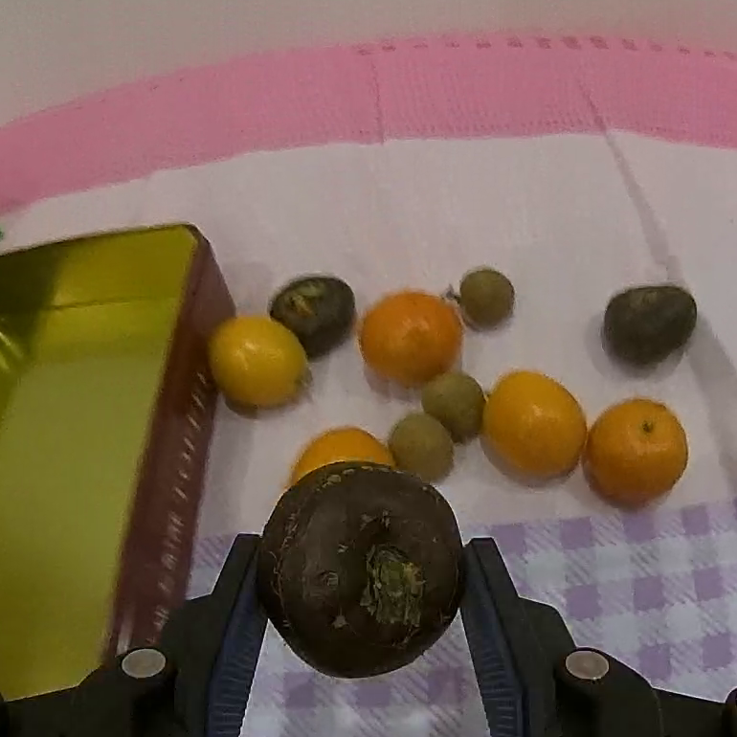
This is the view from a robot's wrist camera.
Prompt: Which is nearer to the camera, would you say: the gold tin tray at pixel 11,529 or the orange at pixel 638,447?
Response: The orange.

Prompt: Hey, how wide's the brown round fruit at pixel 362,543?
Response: 38 millimetres.

